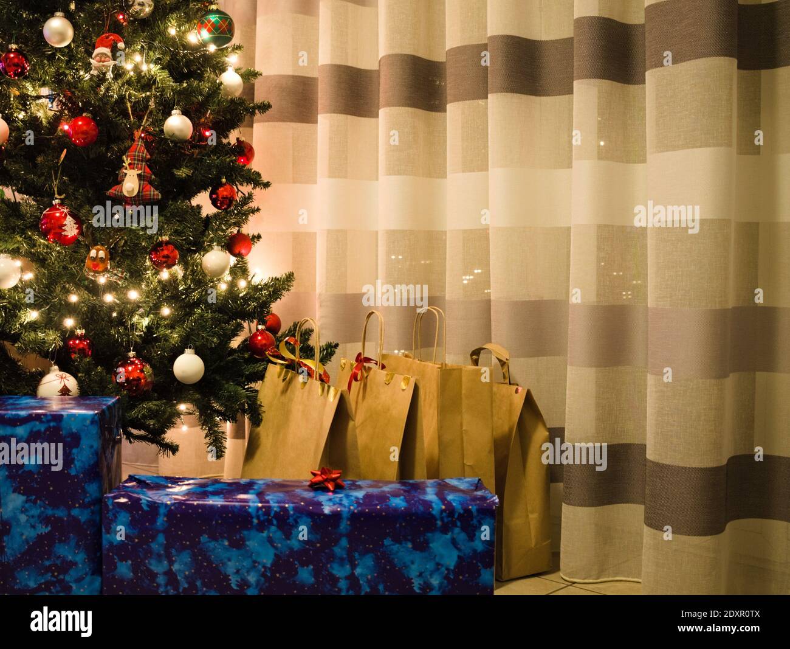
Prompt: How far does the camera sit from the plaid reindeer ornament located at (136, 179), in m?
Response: 1.70

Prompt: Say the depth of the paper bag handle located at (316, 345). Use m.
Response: 1.74

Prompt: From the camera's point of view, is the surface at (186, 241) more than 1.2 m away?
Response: Yes

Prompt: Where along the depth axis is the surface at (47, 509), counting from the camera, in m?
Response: 1.42

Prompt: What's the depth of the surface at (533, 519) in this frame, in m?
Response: 1.83

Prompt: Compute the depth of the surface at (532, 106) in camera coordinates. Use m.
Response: 1.95

